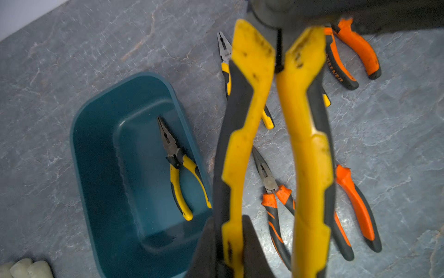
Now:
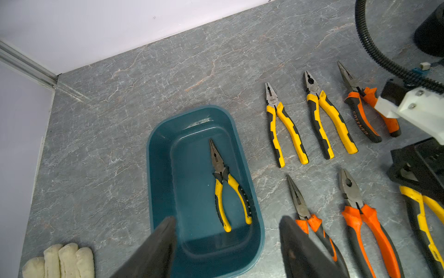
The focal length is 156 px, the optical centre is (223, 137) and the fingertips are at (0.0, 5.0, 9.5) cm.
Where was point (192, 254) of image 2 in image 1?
[154, 249]
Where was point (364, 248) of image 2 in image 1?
[337, 212]
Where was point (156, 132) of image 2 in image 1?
[82, 118]
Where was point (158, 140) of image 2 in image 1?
[88, 128]
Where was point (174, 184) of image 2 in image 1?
[124, 176]
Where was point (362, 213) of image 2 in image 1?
[335, 176]
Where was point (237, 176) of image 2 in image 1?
[193, 157]
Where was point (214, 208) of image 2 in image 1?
[172, 197]
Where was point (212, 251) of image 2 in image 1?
[176, 242]
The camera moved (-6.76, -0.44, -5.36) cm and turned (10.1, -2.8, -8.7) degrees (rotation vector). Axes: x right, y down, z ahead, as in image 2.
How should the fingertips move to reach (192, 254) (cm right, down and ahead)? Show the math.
Match in image 1: (154, 249)
Lens distortion: small
Corrected for the turn = (154, 249) rotated by (-10.1, 2.8, 8.7) degrees = (133, 280)
Parallax in x = 133 − 192 = -59 px
Pixels from centre = 133 − 223 = -90 px
Depth = (focal length × move right − pixels from centre × move ahead) ÷ parallax = (156 × (-6.76) − (-90) × (-5.36)) ÷ (-59) = (-1054.56 − 482.4) ÷ (-59) = -1536.96 ÷ (-59) = 26.1 cm
Right of the camera ≈ -5.2 cm
Down from the camera ≈ 18.4 cm
Offset = (right, down, depth) − fingertips = (-5.2, 18.4, 26.1) − (0.0, 5.0, 9.5) = (-5.2, 13.4, 16.6) cm
Between the fingers? no
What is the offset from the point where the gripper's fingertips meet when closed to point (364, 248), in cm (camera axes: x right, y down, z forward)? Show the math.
Match in image 1: (337, 212)
Lens distortion: small, but non-square pixels can throw off triangulation
Estimated depth ≈ 22.9 cm
Right of the camera ≈ 20.7 cm
Down from the camera ≈ 15.3 cm
Offset = (right, down, depth) − fingertips = (20.7, 15.3, 22.9) − (0.0, 5.0, 9.5) = (20.7, 10.3, 13.4) cm
Between the fingers? no
